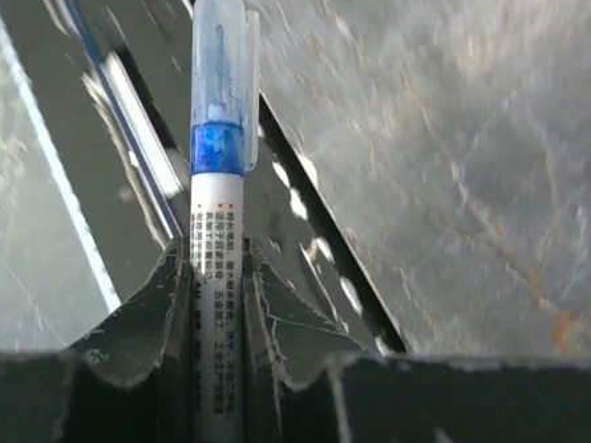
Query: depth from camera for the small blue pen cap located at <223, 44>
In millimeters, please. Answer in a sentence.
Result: From the viewpoint of this photo, the small blue pen cap located at <223, 44> is 126mm away.
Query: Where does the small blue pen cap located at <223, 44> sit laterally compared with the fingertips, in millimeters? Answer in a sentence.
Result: The lateral move that lines the hand up with the small blue pen cap located at <223, 44> is 1mm to the right.
